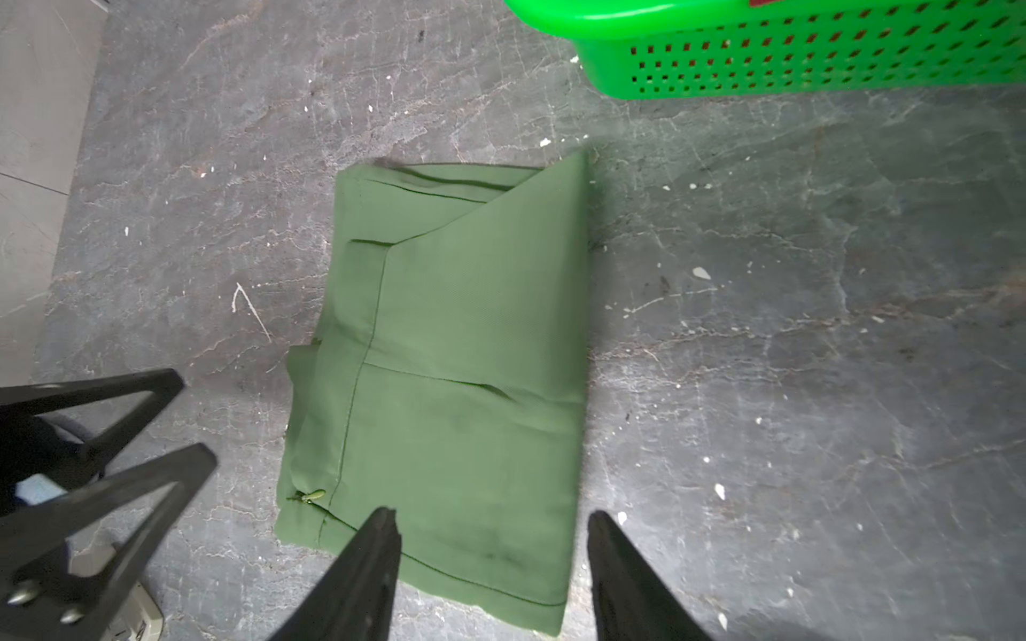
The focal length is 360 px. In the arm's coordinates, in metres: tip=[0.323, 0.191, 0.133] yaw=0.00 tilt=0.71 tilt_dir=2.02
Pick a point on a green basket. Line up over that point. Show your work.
Green basket: at (675, 47)
Where the gripper would land: (565, 453)
Gap right in the image ≈ 0.060 m
Gap up in the image ≈ 0.173 m
Image right, in the arm's axes = (cos(yaw), sin(yaw)) = (cos(0.00), sin(0.00)) = (1.000, 0.000)
Image up, in the arm's axes = (-sin(yaw), cos(yaw)) = (0.000, 1.000)
Move = gap right × image right + gap up × image up = 0.060 × (1.000, 0.000) + 0.173 × (0.000, 1.000) = (0.060, 0.173) m
Goal = tip + move = (0.323, 0.191) + (0.060, 0.173) = (0.383, 0.364) m
Length of the move = √(0.060² + 0.173²) = 0.183 m
Lined up to begin with (within 0.02 m)? 0.183 ≥ 0.02, so no
